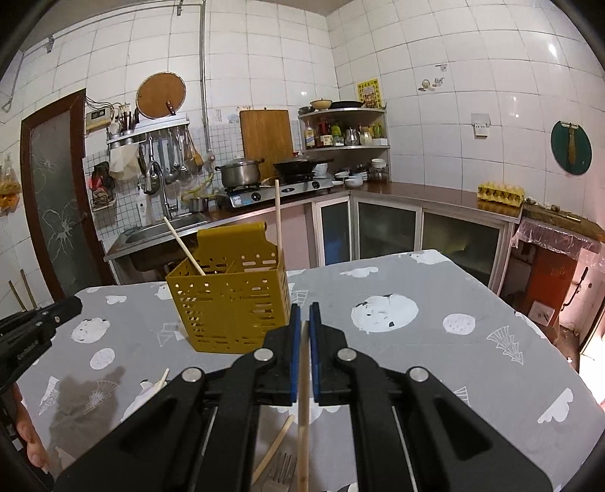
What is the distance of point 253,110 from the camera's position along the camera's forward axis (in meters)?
1.55

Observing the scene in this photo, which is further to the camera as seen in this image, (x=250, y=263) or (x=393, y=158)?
(x=393, y=158)

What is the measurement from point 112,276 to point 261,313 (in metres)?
1.65

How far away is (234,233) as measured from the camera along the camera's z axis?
32.1 cm

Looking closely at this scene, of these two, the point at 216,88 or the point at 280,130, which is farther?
the point at 280,130

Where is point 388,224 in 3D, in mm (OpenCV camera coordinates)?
(537, -154, 1405)

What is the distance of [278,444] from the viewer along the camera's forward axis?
0.559ft

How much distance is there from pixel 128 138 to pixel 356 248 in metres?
1.76

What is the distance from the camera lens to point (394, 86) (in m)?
1.48

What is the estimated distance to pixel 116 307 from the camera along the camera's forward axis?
16.06 inches

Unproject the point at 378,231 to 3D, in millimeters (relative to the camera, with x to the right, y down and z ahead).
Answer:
(500, -114, 1499)

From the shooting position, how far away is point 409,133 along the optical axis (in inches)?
61.55

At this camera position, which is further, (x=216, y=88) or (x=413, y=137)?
(x=413, y=137)

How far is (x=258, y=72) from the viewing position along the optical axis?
1486mm

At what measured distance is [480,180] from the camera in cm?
121.6

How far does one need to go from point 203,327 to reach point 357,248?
1476mm

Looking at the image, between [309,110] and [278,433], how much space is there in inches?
81.56
